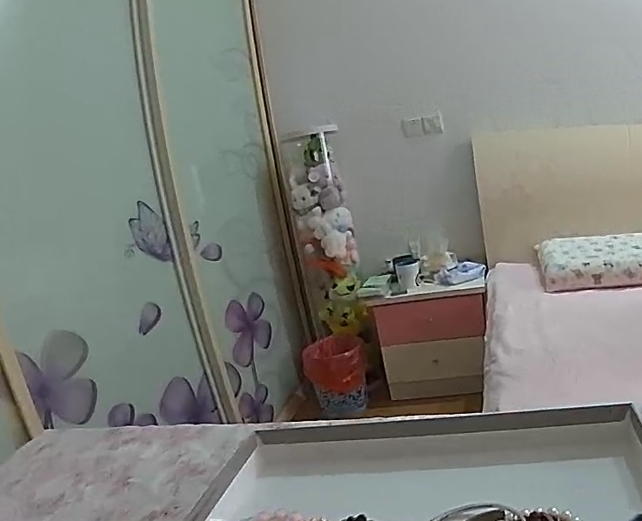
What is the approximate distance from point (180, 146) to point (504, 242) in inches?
52.92

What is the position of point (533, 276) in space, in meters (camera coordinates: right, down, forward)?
(0.810, 0.043, 1.954)

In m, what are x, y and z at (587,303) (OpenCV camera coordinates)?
(0.839, 0.116, 1.555)

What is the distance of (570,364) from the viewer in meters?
1.186

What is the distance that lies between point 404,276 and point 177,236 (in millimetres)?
938

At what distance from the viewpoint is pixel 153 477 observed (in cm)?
48.7

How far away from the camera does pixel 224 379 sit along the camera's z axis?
5.924 ft

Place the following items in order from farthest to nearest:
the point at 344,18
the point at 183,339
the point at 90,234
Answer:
the point at 344,18
the point at 183,339
the point at 90,234

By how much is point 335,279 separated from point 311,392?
0.530 m

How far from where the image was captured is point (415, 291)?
6.815ft

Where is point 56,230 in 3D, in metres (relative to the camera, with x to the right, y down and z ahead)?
(-0.677, -0.106, 1.256)

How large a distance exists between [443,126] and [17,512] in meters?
2.144

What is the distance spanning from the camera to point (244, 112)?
2292mm

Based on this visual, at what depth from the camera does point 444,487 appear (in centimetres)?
36.4

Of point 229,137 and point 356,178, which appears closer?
point 229,137

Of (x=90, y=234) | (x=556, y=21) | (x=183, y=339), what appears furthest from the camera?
(x=556, y=21)

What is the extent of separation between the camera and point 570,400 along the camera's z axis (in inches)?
40.33

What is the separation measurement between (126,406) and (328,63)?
170.2 centimetres

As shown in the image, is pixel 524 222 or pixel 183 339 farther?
pixel 524 222

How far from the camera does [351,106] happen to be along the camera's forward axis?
7.751ft

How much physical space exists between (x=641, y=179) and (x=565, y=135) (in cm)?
37.1

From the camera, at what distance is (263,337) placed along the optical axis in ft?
7.072

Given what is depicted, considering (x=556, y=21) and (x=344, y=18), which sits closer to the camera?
(x=556, y=21)
